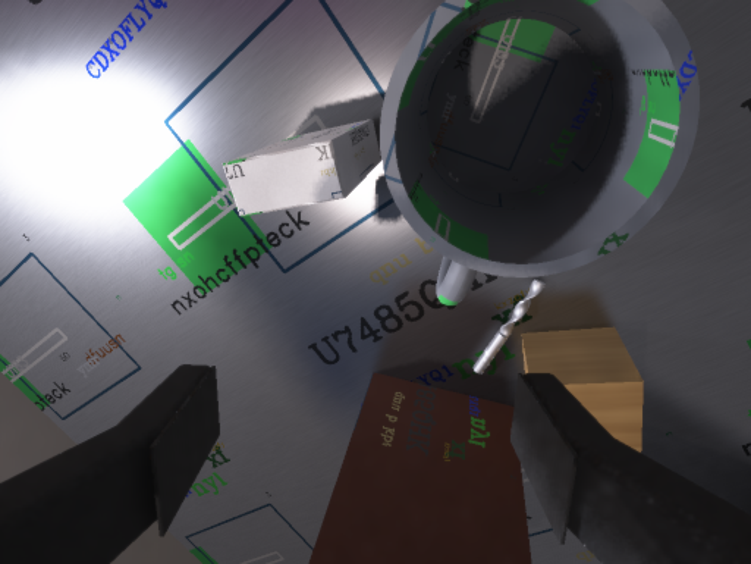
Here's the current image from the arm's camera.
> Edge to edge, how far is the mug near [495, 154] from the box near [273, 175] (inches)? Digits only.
0.7
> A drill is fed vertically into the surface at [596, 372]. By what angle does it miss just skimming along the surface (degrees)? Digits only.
0
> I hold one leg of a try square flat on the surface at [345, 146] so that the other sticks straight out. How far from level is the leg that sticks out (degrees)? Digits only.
0
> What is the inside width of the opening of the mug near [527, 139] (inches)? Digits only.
3.0
